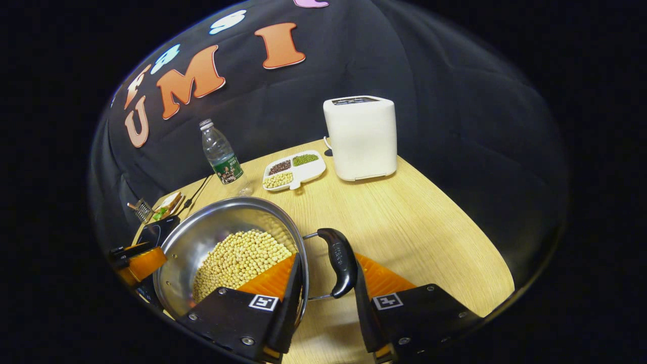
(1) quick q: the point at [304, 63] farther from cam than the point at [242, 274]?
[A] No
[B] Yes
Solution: B
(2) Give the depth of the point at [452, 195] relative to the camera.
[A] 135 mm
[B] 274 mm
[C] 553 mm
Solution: C
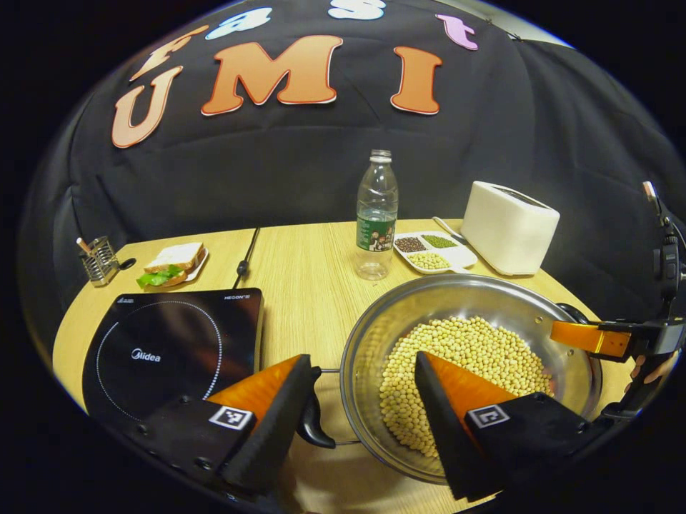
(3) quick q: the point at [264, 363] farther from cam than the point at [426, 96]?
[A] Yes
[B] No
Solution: B
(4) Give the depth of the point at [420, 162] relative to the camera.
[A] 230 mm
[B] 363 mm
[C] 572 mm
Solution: C
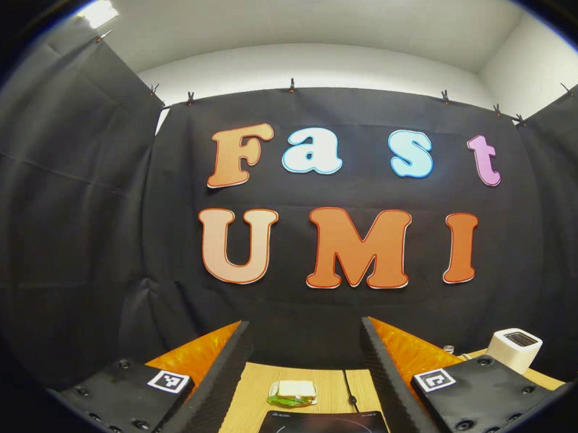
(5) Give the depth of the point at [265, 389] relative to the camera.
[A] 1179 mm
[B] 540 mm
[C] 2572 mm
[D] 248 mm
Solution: B
